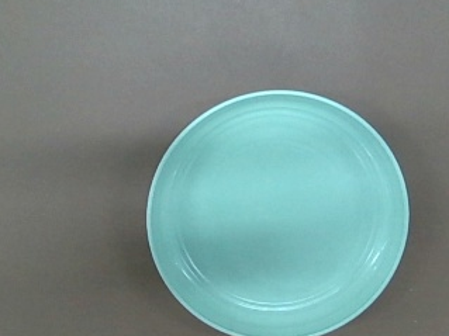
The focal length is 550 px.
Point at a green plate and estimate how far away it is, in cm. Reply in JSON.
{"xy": [279, 212], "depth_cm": 43.3}
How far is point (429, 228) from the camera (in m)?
0.442
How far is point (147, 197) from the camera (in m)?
0.434
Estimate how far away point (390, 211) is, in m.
0.421
